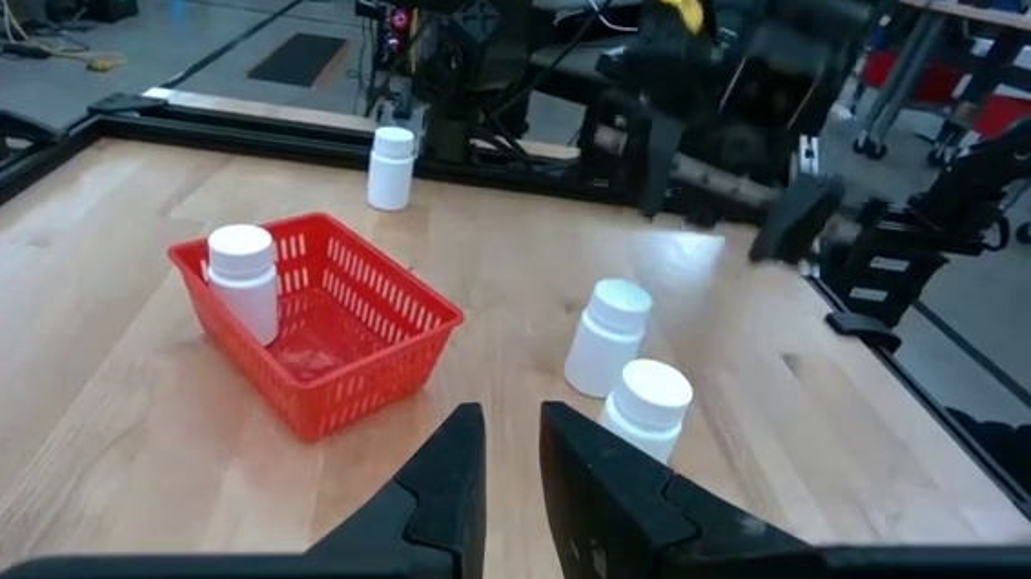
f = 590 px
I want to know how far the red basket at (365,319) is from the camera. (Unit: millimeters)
405 mm
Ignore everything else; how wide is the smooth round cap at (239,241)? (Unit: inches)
1.3 in
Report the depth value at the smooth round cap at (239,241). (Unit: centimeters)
34.6 cm
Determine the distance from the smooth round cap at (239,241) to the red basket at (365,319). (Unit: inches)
3.9 in
